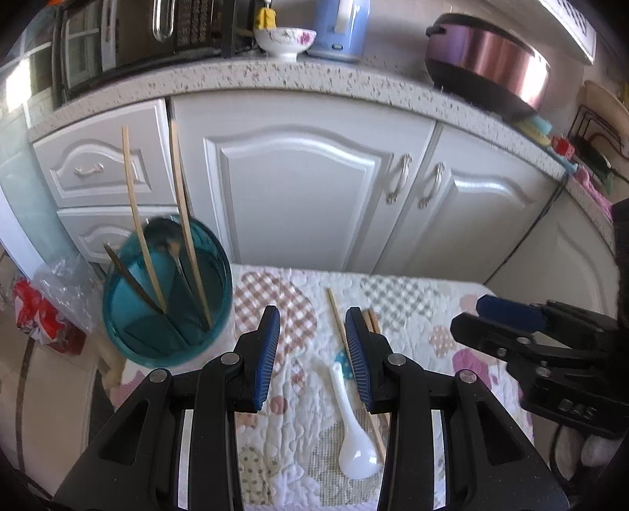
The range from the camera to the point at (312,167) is 39.8 cm.
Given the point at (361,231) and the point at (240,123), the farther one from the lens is the point at (361,231).
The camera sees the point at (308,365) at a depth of 25.8 cm.
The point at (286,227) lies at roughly 50.6 cm from the camera.
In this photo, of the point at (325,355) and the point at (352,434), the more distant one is the point at (325,355).
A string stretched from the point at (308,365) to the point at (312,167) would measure 31.1 cm.
